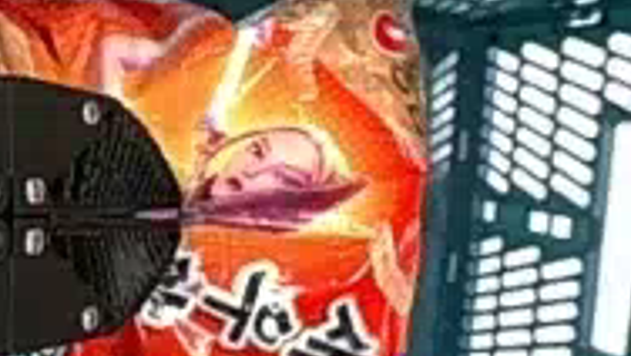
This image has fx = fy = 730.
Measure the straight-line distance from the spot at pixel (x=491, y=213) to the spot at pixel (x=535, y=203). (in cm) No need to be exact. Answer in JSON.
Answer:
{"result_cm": 3}
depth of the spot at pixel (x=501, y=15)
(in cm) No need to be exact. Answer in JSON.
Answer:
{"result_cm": 33}
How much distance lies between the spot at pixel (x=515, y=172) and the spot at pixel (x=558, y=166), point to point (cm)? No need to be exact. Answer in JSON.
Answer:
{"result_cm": 3}
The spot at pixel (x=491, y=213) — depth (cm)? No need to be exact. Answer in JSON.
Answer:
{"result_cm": 33}
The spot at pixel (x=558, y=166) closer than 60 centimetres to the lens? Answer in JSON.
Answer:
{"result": true}
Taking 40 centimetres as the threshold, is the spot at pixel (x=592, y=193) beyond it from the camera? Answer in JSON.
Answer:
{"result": false}
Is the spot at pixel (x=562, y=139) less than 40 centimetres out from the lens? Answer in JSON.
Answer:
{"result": true}
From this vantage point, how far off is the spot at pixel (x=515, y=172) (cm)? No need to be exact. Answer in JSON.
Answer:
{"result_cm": 32}
